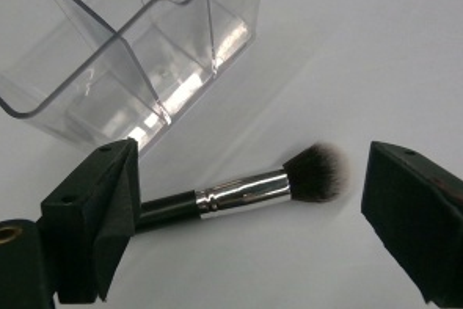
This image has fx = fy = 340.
1. For someone opposite the camera, to bring the makeup brush at x=309, y=181 closer to the chrome ferrule at x=237, y=196, should I say move it to your right or left?
right
2. Would denying that the makeup brush at x=309, y=181 is to the left of the chrome ferrule at x=237, y=196 be a mistake?
no
